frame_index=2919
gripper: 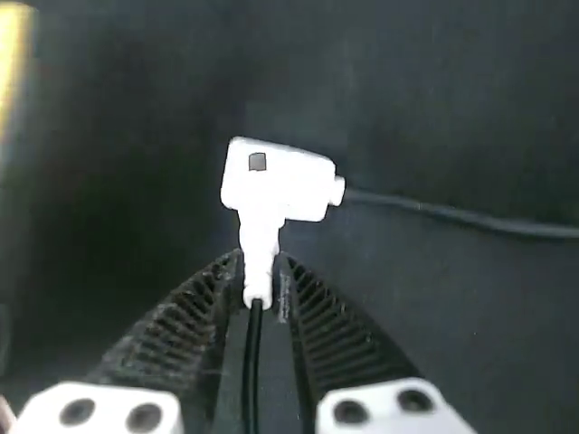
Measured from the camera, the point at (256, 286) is 12.9 cm away.
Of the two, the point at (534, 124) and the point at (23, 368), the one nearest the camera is the point at (534, 124).
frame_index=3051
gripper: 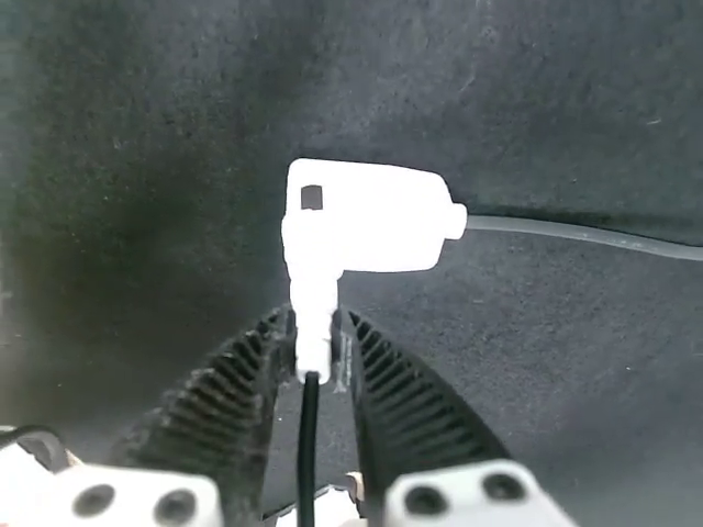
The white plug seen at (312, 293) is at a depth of 13.1 cm.
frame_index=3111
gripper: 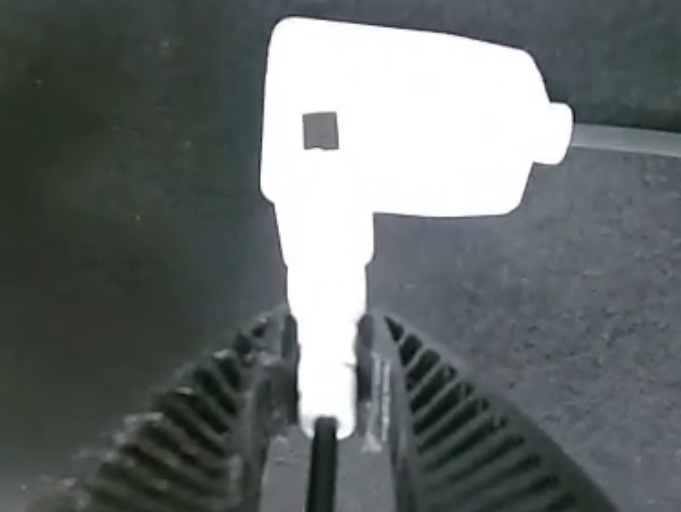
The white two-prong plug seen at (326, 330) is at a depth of 13.3 cm.
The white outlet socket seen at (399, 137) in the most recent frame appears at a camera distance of 14.2 cm.
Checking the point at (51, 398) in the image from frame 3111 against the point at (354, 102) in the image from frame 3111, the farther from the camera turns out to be the point at (51, 398) in the image from frame 3111.
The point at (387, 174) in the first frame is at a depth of 19.9 cm.
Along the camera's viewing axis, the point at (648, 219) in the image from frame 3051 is 16.3 cm out.
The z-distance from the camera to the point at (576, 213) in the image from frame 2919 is 19.8 cm.
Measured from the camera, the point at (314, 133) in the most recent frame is 13.0 cm away.
